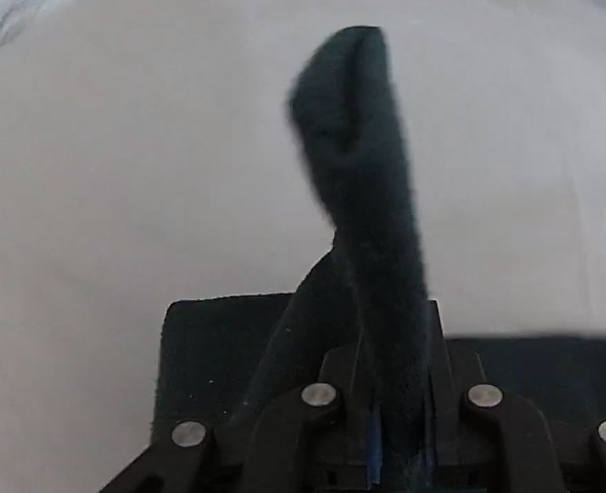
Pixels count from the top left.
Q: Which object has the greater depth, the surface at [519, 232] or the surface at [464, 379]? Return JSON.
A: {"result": "surface at [519, 232]"}
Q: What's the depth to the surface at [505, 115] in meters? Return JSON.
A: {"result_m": 0.39}
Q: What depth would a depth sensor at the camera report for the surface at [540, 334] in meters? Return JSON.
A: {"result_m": 0.23}
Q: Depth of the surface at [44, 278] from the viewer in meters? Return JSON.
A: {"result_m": 0.22}
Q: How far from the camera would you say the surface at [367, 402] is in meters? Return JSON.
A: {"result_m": 0.08}
